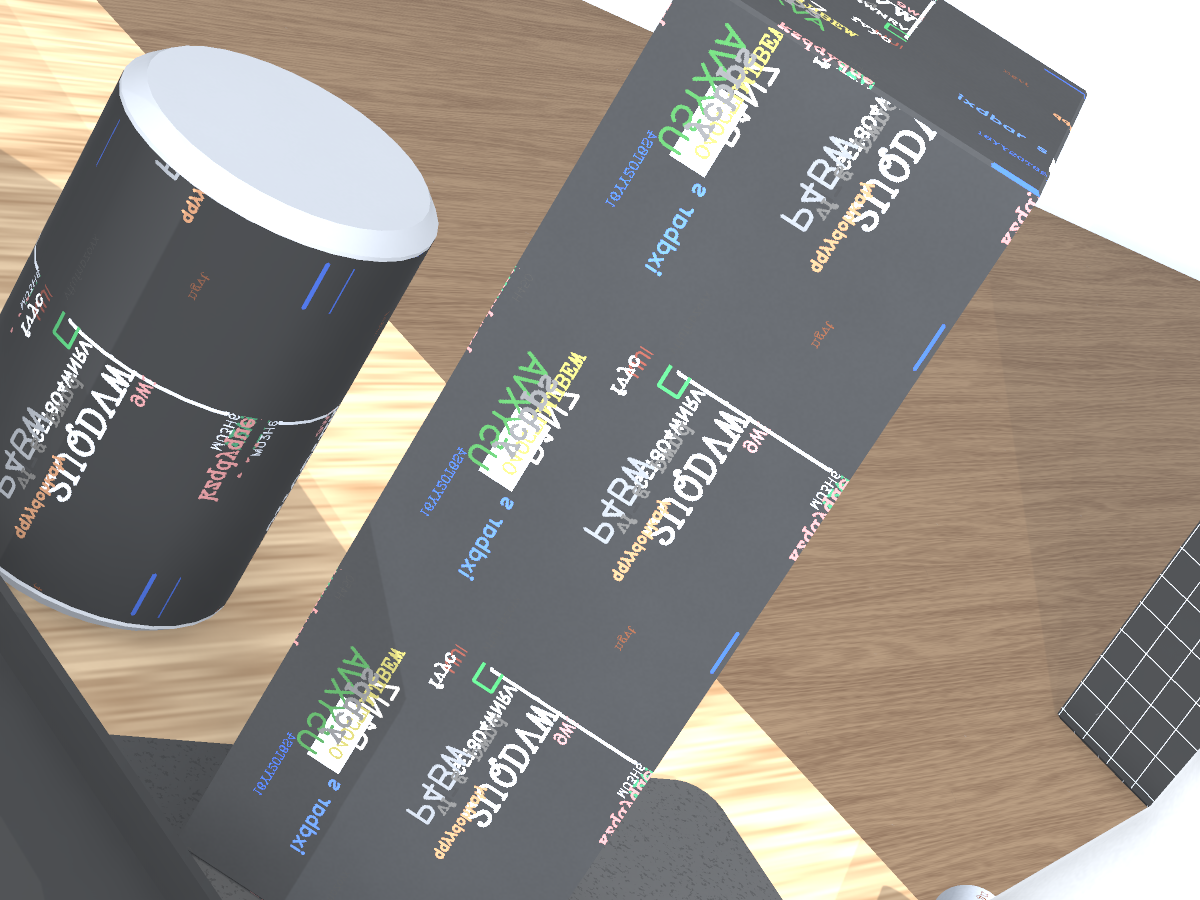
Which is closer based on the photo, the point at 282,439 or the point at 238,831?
the point at 238,831

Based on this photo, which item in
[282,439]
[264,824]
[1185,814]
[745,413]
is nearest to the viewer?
[1185,814]

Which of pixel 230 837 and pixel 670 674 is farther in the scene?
pixel 230 837

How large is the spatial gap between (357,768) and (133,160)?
0.132m

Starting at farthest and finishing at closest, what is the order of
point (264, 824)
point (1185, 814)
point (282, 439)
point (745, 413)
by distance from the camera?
point (282, 439), point (264, 824), point (745, 413), point (1185, 814)

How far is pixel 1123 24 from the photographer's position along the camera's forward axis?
14.027 feet

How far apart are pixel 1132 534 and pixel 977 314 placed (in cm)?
45.7

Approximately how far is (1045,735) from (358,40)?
119.8cm

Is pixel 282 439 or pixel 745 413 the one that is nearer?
pixel 745 413

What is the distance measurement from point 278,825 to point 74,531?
0.086 m

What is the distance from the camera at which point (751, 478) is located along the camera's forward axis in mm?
556

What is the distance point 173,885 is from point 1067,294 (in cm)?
365.9

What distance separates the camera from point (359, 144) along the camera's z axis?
66.2cm

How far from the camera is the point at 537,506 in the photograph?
568 mm

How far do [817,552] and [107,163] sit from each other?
2507mm

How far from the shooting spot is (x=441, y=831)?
0.597 metres

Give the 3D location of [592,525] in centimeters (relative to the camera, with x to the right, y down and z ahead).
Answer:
(-0.1, 1.4, 56.7)

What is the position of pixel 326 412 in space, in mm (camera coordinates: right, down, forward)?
(-59, -8, 659)

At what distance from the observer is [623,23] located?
163.26 inches

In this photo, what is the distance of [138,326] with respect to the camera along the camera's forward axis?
0.629 meters

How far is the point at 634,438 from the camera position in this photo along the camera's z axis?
22.00 inches

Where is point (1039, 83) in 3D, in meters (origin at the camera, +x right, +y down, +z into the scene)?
(0.083, -0.069, 0.580)

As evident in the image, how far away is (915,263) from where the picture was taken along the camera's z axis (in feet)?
1.753
